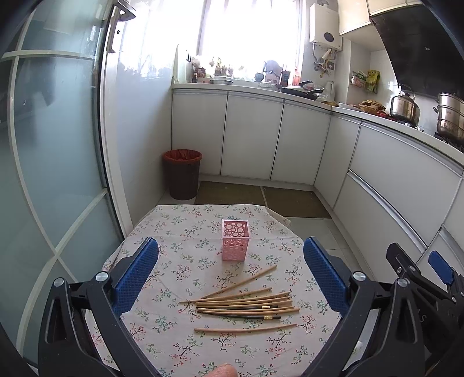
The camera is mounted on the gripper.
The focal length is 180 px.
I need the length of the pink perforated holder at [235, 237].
About 4.8 inches.
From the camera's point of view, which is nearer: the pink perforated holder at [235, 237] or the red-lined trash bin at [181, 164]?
The pink perforated holder is closer.
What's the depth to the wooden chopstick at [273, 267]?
I'd estimate 19.0 inches.
